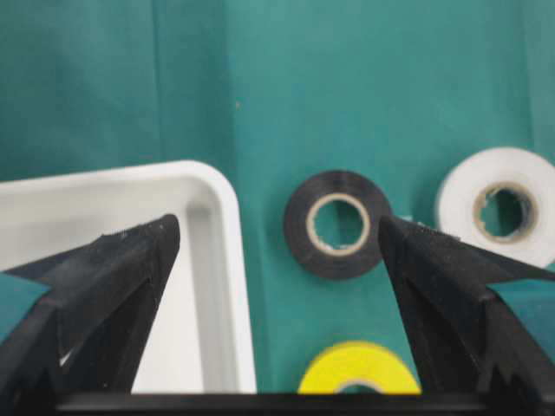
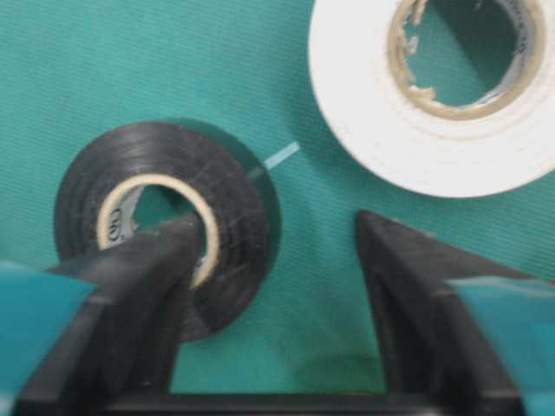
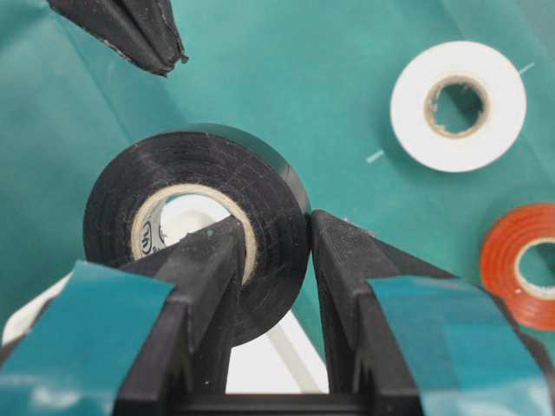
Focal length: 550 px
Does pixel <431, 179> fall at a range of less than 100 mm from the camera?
No.
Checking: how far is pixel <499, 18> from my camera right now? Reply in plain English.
The distance from the camera to pixel <499, 18> comes out to 329 mm.
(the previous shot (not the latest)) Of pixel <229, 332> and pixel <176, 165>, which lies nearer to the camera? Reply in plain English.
Out of pixel <229, 332> and pixel <176, 165>, closest to the camera is pixel <176, 165>.
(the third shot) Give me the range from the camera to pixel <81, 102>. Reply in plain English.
Pixel <81, 102> sits 430 mm from the camera.
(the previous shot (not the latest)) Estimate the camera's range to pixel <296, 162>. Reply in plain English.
Relative to the camera, pixel <296, 162> sits at a depth of 165 mm.
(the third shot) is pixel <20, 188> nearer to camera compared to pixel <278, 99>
No.
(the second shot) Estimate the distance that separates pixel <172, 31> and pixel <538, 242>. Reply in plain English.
In the real scene, pixel <172, 31> and pixel <538, 242> are separated by 123 mm, point to point.
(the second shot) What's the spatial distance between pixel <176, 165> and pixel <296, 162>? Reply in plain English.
Pixel <296, 162> lies at a distance from pixel <176, 165> of about 36 mm.
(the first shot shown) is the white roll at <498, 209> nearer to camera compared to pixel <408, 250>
No.
